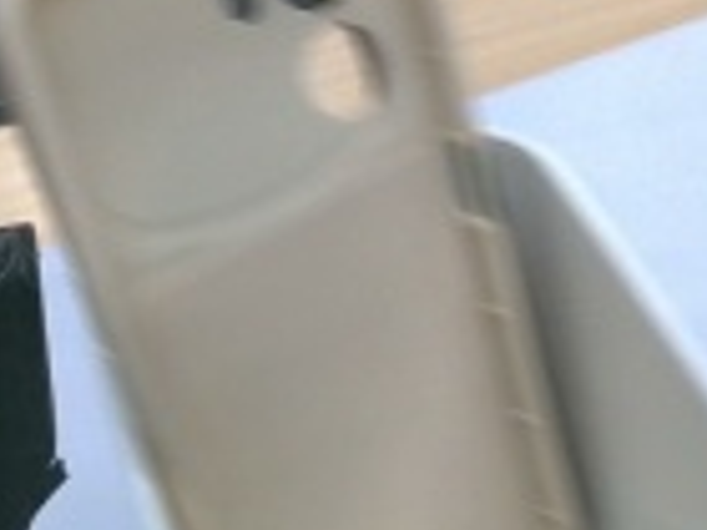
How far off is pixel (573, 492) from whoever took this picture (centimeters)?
25.4 cm
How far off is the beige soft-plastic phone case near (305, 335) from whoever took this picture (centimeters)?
21.0 cm
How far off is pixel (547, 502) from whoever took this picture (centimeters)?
25.3 cm
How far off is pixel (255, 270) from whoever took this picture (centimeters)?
20.1 cm
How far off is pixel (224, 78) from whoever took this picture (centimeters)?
19.0 cm
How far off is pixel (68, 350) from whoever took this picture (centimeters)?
32.9 cm
